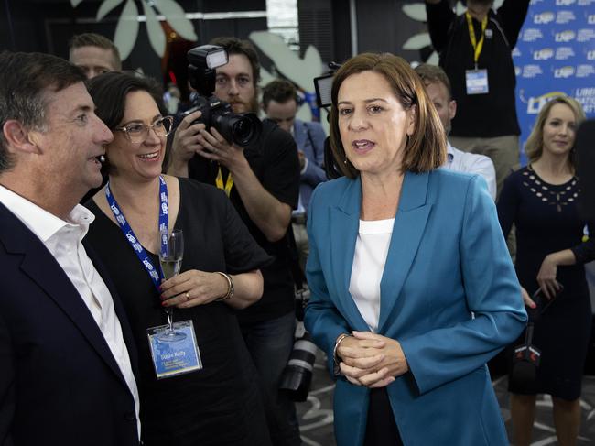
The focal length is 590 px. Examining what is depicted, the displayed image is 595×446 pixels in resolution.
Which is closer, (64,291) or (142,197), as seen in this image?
(64,291)

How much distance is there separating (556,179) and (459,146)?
1097 mm

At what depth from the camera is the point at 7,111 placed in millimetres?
1213

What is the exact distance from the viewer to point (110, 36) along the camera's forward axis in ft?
17.9

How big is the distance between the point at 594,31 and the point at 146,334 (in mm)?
4458

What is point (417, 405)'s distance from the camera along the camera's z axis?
4.85 feet

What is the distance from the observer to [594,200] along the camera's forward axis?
28.5 inches

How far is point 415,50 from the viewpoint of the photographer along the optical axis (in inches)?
239

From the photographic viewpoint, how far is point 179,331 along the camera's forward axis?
1.53 meters

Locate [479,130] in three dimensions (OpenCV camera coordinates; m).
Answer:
(1.17, -0.60, 3.79)

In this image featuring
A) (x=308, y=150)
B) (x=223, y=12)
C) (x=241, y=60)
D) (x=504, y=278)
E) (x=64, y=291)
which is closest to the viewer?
(x=64, y=291)

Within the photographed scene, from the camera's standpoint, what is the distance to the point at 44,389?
1.12 m

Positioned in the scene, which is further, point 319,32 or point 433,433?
point 319,32

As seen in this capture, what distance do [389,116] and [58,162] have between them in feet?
2.67

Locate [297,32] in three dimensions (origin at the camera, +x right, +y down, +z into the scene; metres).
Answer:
(0.00, -1.98, 6.11)

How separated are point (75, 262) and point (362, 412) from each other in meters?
0.81

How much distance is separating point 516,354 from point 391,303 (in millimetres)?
1264

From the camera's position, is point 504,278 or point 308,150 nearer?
point 504,278

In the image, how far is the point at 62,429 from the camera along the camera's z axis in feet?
3.77

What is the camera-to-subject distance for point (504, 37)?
370 centimetres

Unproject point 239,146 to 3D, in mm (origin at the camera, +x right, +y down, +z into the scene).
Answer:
(-202, -267, 2037)

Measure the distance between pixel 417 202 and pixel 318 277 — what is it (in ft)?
1.28

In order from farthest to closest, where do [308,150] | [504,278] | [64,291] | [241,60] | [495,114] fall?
[308,150], [495,114], [241,60], [504,278], [64,291]
